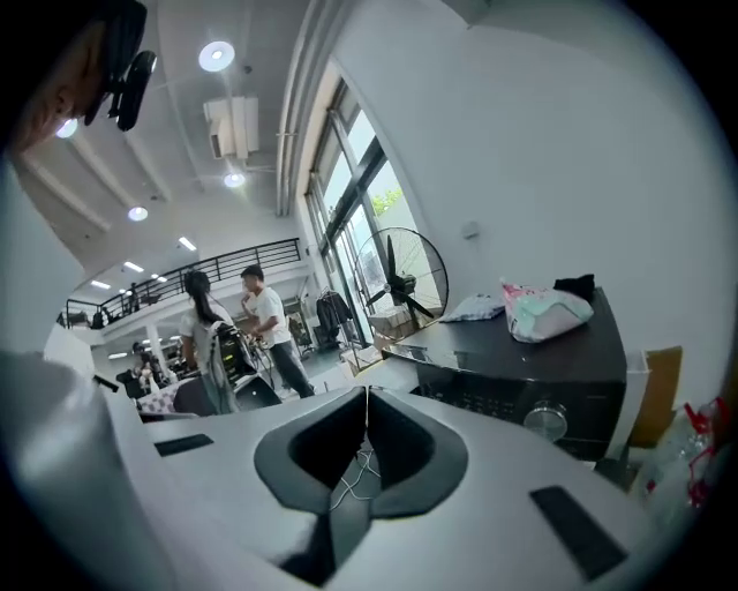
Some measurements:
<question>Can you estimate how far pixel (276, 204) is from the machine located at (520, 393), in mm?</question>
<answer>6462</answer>
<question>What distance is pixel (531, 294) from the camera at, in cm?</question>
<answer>28.3</answer>
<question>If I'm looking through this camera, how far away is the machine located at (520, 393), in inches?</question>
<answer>7.4</answer>
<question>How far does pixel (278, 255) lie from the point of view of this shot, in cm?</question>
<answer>478.7</answer>
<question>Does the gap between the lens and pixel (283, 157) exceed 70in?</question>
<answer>Yep</answer>
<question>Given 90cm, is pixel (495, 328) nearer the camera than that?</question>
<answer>Yep</answer>
